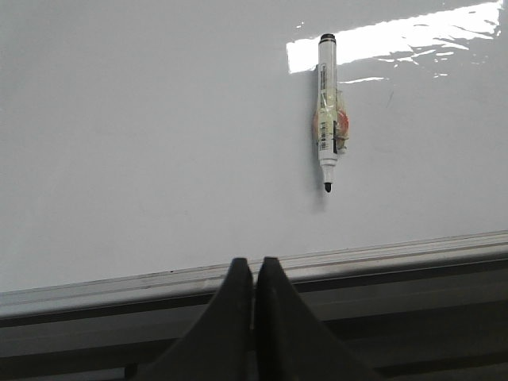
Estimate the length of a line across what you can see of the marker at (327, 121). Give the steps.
Actual span ≈ 12.8 cm
Edges: (323, 35), (331, 183)
Apparent span = √((331 − 323)² + (183 − 35)²) = 148 px
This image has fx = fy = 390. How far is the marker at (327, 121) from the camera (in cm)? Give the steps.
Distance from the camera = focal length × actual span / apparent span = 390 × 12.8 / 148 = 33.7 cm
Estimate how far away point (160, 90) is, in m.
0.36
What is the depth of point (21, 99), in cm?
36.7
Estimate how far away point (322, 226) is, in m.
0.32
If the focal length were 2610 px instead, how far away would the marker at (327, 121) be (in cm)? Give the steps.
Distance from the camera = focal length × actual span / apparent span = 2610 × 12.8 / 148 = 225.7 cm
